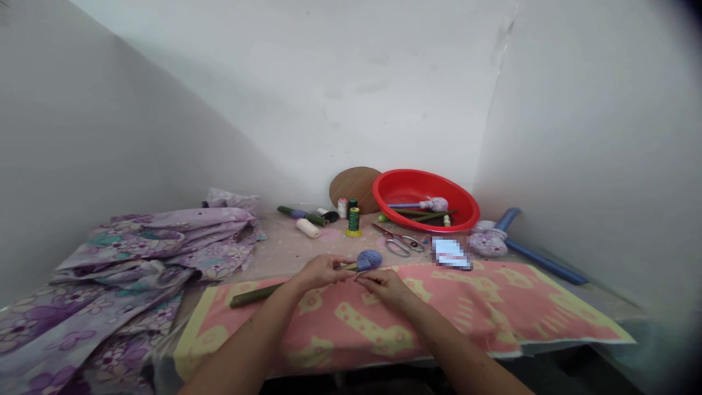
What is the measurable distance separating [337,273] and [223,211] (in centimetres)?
42.1

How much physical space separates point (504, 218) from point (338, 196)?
58.6 centimetres

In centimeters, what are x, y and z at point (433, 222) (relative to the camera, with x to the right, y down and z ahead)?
(33.8, 13.5, 65.6)

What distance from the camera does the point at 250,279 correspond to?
379mm

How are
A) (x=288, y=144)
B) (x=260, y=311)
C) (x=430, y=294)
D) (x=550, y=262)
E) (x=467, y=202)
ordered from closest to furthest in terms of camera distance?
(x=260, y=311)
(x=430, y=294)
(x=550, y=262)
(x=467, y=202)
(x=288, y=144)

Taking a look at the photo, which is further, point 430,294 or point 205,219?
point 205,219

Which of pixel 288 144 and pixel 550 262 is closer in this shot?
pixel 550 262

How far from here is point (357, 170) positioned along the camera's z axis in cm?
72.7

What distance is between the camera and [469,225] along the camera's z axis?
0.551m

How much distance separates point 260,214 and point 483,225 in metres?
0.858

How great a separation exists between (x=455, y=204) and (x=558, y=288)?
386mm

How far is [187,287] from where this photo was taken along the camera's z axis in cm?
36.7

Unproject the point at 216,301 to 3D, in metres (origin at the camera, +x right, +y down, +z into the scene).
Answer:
(-0.241, 0.262, 0.319)

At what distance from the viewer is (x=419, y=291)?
0.354 m

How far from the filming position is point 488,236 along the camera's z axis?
472mm

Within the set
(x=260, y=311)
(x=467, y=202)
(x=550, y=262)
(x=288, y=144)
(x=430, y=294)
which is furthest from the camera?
(x=288, y=144)

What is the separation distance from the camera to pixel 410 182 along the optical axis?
0.679 meters

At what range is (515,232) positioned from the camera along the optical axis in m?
0.562

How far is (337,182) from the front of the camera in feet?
2.379

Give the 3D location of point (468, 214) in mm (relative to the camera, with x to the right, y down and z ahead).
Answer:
(459, 91, 637)

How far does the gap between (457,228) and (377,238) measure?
255 millimetres

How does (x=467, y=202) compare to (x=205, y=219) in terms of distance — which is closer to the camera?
(x=205, y=219)

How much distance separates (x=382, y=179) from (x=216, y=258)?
23.33 inches
